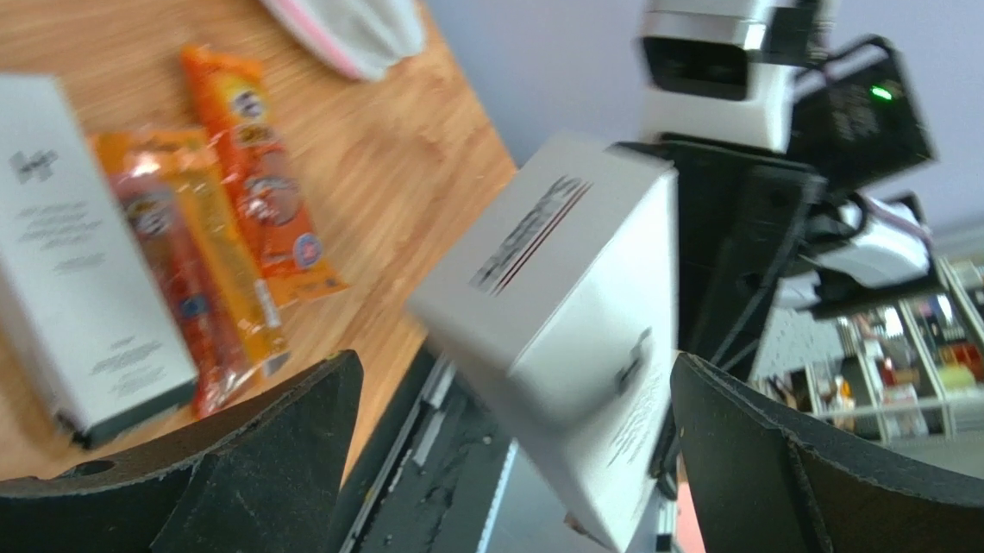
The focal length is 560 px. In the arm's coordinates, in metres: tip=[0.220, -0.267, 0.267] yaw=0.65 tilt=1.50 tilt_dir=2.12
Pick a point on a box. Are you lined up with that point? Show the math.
Box: pixel (52, 254)
Going straight down, the gripper lands at: (515, 367)
Offset right in the image ≈ -0.068 m
Offset up in the image ≈ 0.084 m
Image right, in the arm's axes = (cos(yaw), sin(yaw)) = (cos(0.65), sin(0.65)) = (0.796, 0.605)
Image up, in the arm's axes = (-sin(yaw), cos(yaw)) = (-0.605, 0.796)
Move = offset right × image right + offset up × image up = -0.068 × (0.796, 0.605) + 0.084 × (-0.605, 0.796) = (-0.105, 0.026) m
New position = tip + move = (0.220, -0.267) + (-0.105, 0.026) = (0.115, -0.241) m
Length of the move = √((-0.105)² + 0.026²) = 0.108 m
Lined up (within 0.02 m)? 0.108 ≥ 0.02, so no
